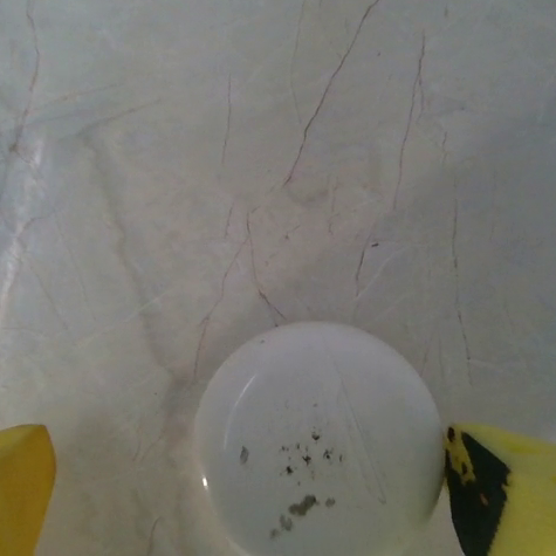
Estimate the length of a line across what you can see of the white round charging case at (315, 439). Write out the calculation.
Real size ≈ 4.7 cm
Opposite edges: (194, 439), (440, 439)
Apparent size = 440 - 194 = 246 px
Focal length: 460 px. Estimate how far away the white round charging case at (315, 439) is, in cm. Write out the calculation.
Distance = focal length × real size / apparent size = 460 × 4.7 / 246 = 8.8 cm
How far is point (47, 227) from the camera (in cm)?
10.9
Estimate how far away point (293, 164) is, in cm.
11.3
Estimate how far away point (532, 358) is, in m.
0.11
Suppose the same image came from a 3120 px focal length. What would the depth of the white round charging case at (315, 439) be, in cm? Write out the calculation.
Distance = focal length × real size / apparent size = 3120 × 4.7 / 246 = 59.6 cm
